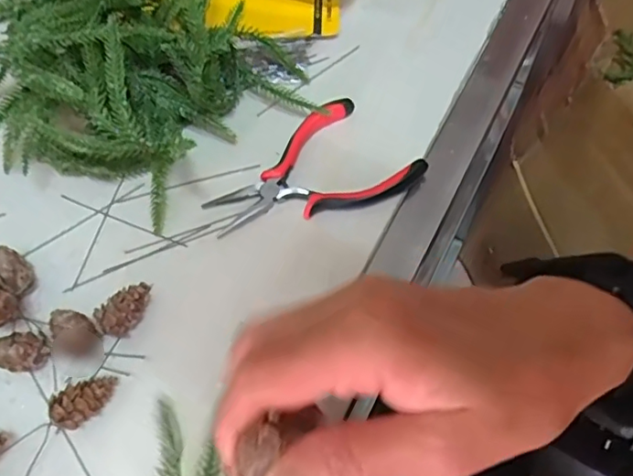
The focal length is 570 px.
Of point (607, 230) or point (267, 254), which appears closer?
point (267, 254)

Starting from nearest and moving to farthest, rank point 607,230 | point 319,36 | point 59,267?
point 59,267, point 319,36, point 607,230

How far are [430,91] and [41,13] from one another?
11.33 inches

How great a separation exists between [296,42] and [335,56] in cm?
3.1

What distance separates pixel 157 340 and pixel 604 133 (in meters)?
0.700

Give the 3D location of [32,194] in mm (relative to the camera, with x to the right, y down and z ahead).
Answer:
(-196, -30, 394)

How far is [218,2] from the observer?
475 millimetres

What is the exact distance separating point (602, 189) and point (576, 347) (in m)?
0.685

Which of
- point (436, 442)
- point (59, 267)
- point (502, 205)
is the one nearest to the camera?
point (436, 442)

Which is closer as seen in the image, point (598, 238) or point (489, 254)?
point (598, 238)

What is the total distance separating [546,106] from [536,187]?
0.133 meters

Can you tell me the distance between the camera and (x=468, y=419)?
17.5 cm

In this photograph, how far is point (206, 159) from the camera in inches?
15.90

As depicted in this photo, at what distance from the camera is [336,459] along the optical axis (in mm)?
180

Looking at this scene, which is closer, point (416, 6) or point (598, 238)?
point (416, 6)

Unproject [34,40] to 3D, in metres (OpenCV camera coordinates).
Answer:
(-0.173, -0.121, 0.350)

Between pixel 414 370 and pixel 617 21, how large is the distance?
3.969ft

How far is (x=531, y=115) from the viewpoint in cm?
96.6

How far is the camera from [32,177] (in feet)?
1.313

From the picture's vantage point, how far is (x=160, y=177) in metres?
0.382

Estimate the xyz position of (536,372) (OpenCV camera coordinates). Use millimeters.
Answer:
(71, 43, 185)

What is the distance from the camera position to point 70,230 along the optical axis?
1.249 feet

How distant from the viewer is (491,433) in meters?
0.177
